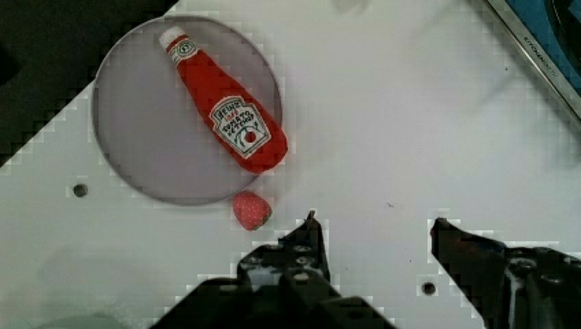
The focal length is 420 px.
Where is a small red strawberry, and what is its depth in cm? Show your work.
Pixel: (251, 210)
Edges: (236, 195), (263, 222)
Span in pixels = sqrt((263 - 236)**2 + (222 - 195)**2) = 38 px
Physical span ~ 4.8 cm
Distance = focal length * physical span / span in pixels = 420 * 4.8 / 38 = 53.1 cm
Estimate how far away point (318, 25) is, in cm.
56.4
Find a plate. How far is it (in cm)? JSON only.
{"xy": [137, 144], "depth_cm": 54.4}
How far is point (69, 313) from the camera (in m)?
0.544
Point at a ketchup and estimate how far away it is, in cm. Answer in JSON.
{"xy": [226, 114], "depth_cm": 48.8}
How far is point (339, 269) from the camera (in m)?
0.554
